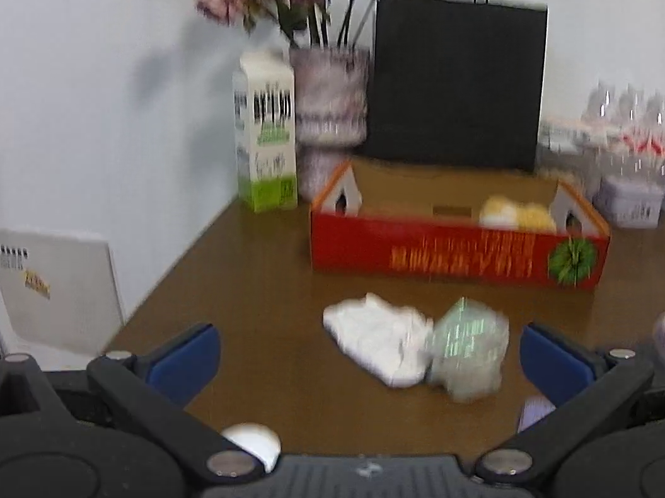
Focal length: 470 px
From the viewpoint of this photo, the red cardboard box located at (381, 218) is 48.4cm away.
The estimate for the length of the milk carton is 23.6cm.
Looking at the milk carton and the white cloth located at (385, 337), what sits nearer the lens is the white cloth.
The depth of the plastic bag is 31.7cm.
The physical width of the milk carton comes out to 8.8cm.
